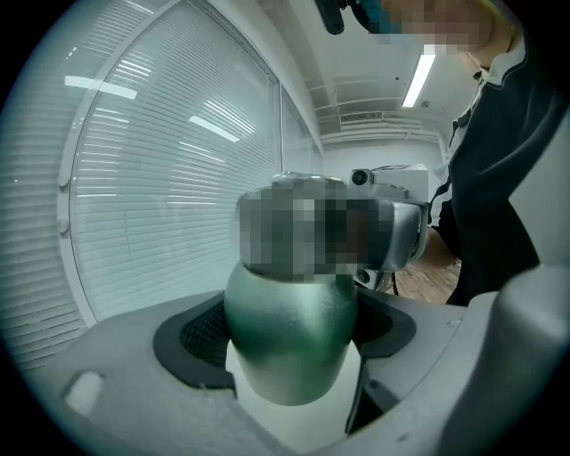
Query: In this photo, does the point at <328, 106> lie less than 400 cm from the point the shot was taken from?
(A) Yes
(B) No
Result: (A)
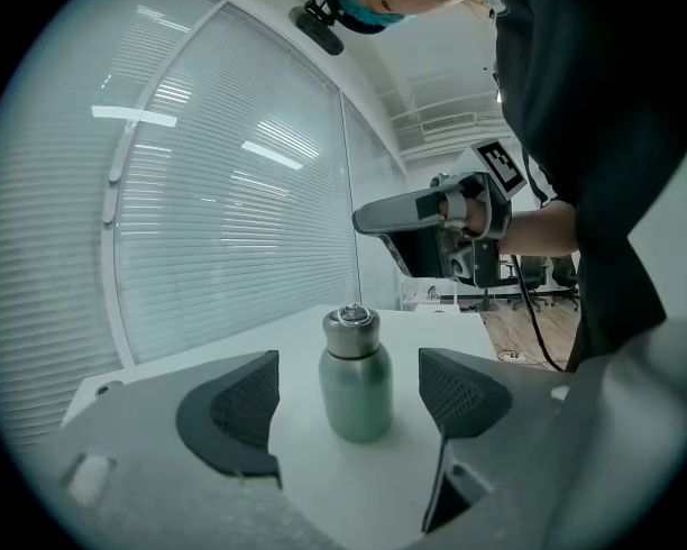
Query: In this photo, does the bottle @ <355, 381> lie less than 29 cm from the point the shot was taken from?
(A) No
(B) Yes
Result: (B)
